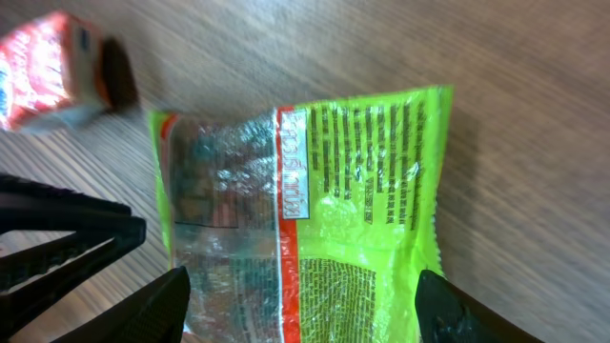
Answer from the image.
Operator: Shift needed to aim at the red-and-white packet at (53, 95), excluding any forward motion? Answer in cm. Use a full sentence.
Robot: Depth aside, aligning with the red-and-white packet at (53, 95) needs a move of 13.5 centimetres to the left and 3.9 centimetres up.
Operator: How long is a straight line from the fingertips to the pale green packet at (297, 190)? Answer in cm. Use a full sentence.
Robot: Distance from the claw tips to the pale green packet at (297, 190) is estimated at 5.4 centimetres.
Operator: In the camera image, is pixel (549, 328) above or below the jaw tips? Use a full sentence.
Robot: Pixel (549, 328) appears below the jaw tips in the camera image.
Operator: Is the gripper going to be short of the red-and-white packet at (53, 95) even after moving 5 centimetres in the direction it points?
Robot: Yes
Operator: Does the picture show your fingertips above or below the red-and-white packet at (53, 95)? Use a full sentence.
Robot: The fingertips appear below the red-and-white packet at (53, 95) in the picture.
